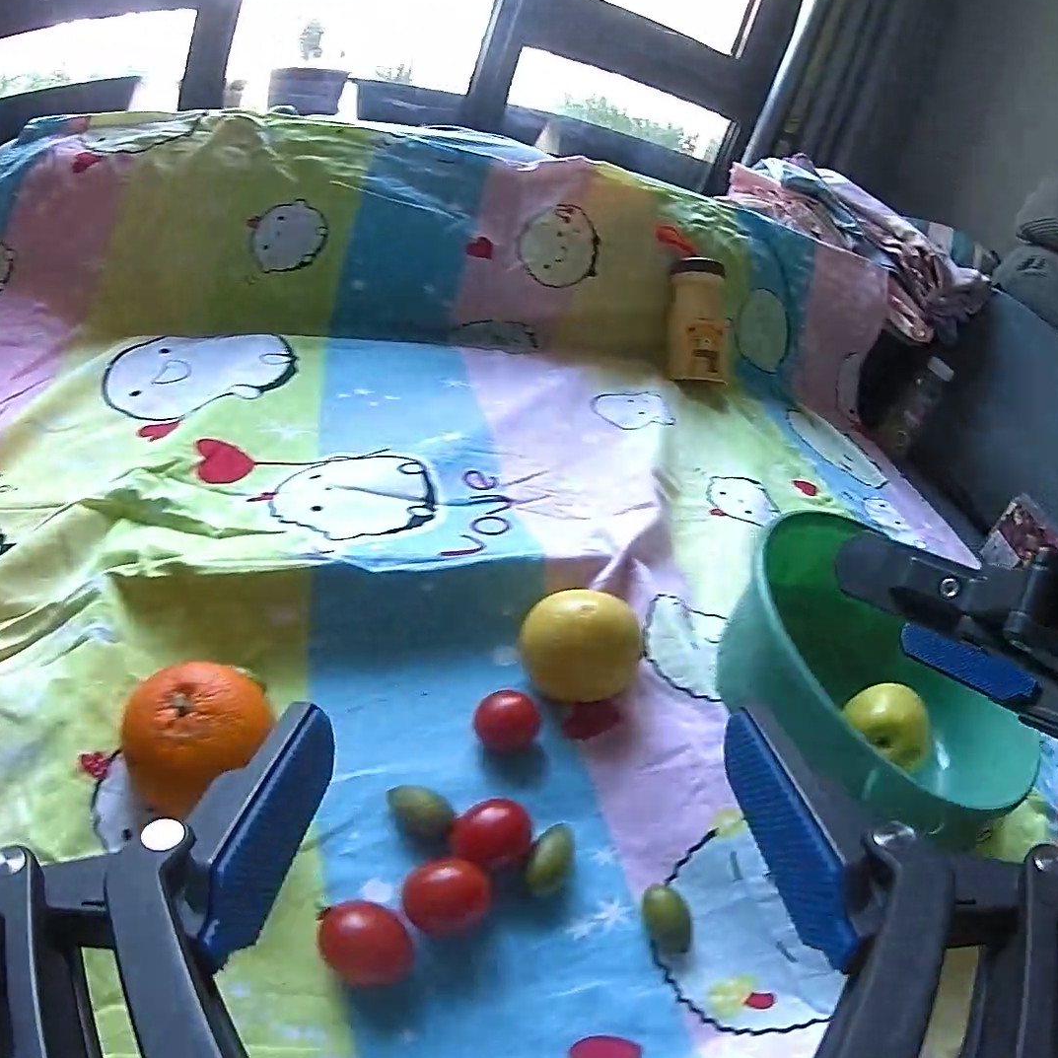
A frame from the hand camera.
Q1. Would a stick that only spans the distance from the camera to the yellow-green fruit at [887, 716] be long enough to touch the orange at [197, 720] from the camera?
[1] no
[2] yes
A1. 2

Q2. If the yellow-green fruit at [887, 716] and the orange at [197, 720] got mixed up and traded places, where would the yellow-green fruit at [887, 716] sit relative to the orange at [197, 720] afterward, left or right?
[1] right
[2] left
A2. 2

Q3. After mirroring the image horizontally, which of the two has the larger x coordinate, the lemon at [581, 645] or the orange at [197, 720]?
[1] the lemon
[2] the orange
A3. 2

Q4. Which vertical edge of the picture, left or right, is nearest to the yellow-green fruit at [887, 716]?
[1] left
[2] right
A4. 2

